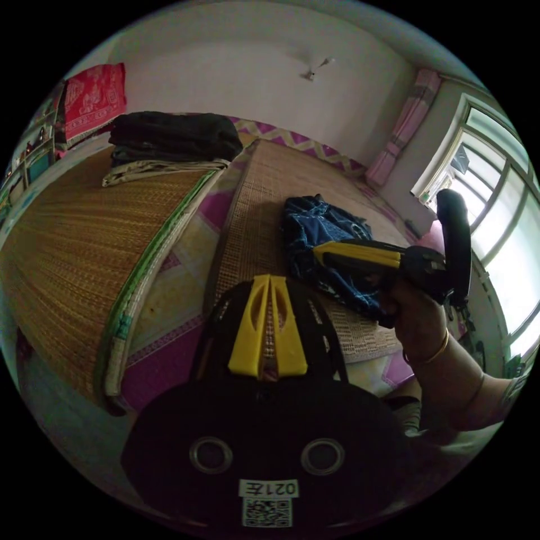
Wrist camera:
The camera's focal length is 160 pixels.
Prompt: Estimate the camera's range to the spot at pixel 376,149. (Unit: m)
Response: 1.60 meters

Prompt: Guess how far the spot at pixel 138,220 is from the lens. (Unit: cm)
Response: 28 centimeters

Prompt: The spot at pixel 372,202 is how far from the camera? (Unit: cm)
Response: 118 centimeters

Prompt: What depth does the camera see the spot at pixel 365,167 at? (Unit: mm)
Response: 1854 millimeters

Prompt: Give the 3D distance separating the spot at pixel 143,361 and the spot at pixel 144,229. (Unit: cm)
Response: 27 centimeters

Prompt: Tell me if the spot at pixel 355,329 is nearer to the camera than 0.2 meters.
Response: No

